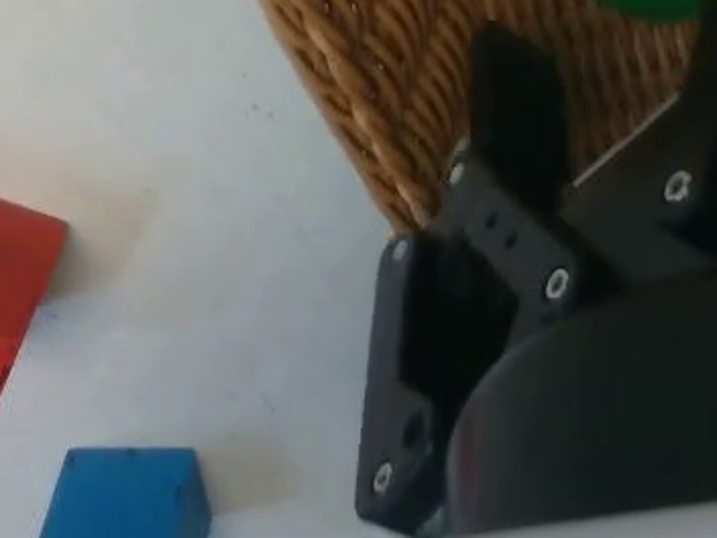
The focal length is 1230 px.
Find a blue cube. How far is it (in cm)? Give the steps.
Location: (131, 512)
Endpoints: (49, 511), (208, 511)
Size in the image = 208 - 49 = 159 px
Real size ≈ 6.1 cm
Depth = focal length * real size / size in the image = 1230 * 6.1 / 159 = 47.2 cm
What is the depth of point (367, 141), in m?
0.28
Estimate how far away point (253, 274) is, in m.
0.42
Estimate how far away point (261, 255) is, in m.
0.41
